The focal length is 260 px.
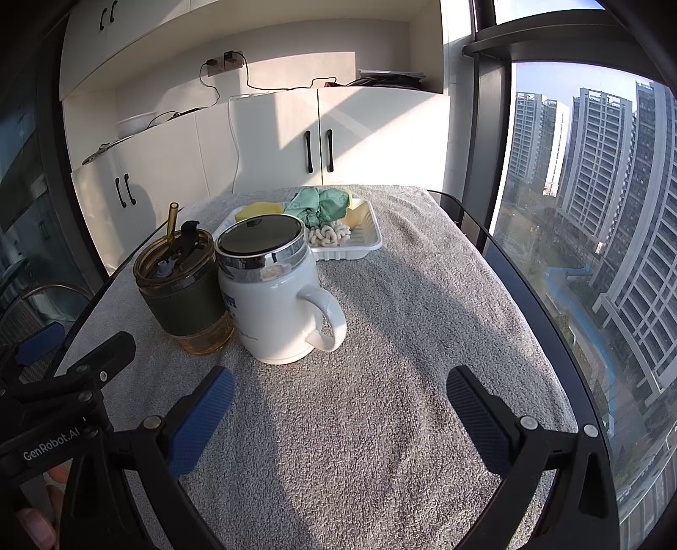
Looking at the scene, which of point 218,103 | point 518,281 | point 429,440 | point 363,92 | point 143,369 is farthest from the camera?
point 218,103

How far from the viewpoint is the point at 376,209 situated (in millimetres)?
518

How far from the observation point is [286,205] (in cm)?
48.8

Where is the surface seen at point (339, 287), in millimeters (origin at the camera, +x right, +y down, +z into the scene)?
(1, -8, 329)

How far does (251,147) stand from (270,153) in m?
0.061

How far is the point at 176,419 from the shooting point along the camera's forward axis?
0.205 ft

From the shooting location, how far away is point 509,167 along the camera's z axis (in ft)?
1.969

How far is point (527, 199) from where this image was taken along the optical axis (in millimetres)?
648

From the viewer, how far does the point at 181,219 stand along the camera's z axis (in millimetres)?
559

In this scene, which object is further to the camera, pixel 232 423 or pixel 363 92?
pixel 363 92

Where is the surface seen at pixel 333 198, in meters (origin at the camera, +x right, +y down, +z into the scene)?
(-0.009, -0.143, 0.370)

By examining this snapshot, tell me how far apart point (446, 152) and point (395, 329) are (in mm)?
666

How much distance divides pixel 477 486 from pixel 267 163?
84.1cm

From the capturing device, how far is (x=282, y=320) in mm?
204

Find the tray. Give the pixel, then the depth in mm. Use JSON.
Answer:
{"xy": [360, 248], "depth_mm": 342}

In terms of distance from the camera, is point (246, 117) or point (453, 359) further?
point (246, 117)

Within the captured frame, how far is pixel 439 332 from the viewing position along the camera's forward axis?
10.39 inches

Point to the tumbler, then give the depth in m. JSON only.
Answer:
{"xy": [186, 292], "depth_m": 0.192}

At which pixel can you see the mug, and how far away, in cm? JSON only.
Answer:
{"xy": [275, 305], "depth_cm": 19.4}

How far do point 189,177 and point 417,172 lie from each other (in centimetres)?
73.9

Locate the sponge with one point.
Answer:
[260, 210]

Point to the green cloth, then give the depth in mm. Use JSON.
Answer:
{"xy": [322, 207], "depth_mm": 377}
